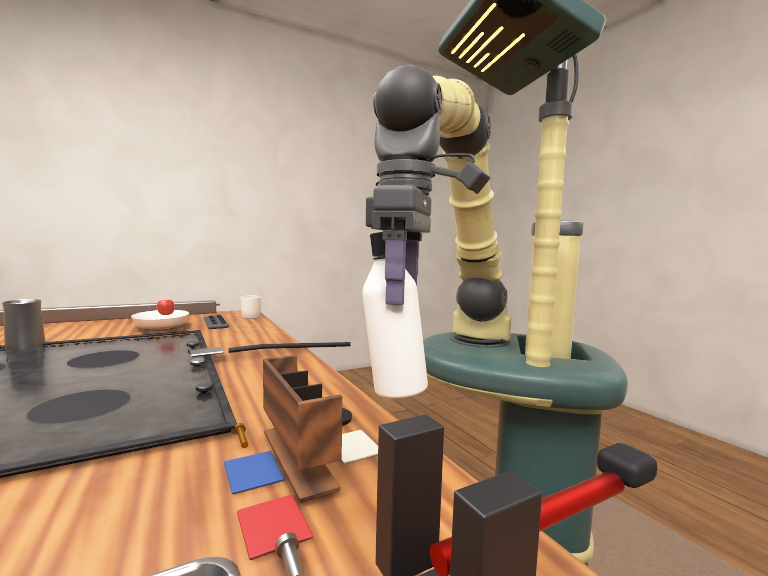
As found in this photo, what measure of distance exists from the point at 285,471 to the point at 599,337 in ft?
10.94

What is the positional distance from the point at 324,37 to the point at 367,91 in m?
0.55

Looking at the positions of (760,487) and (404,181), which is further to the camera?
(760,487)

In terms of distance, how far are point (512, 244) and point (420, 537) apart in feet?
13.21

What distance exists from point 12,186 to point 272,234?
1.67 metres

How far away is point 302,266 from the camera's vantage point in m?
3.51

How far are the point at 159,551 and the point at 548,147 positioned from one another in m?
0.83

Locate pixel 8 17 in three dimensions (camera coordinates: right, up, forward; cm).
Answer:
(-231.7, 166.9, 242.9)

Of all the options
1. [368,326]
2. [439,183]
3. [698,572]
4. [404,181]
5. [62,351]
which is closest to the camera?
[404,181]

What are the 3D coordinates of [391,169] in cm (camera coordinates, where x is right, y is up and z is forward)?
(0.8, 13.3, 44.1)

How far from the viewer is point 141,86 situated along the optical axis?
2793 mm

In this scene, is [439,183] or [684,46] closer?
[684,46]

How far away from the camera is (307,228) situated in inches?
137.41

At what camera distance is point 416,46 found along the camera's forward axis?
3545 millimetres

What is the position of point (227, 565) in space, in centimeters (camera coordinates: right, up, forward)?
(-11.0, -19.5, 27.7)

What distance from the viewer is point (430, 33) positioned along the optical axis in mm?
3320

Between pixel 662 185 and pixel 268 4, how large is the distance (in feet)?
10.51

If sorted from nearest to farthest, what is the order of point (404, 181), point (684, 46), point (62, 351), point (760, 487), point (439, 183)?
point (404, 181)
point (62, 351)
point (760, 487)
point (684, 46)
point (439, 183)

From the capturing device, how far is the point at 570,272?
2.724ft

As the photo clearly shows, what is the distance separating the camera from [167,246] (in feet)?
9.78

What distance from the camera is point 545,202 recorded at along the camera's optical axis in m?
0.73

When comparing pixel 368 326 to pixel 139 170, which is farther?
pixel 139 170

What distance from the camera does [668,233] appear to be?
2.82m
